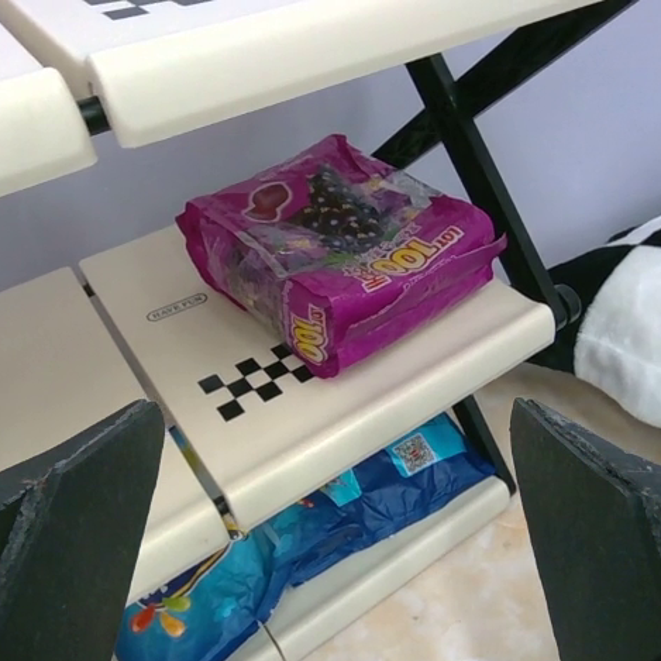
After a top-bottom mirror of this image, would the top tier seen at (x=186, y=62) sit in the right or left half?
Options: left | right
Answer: left
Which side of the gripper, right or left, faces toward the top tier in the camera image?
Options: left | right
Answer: left
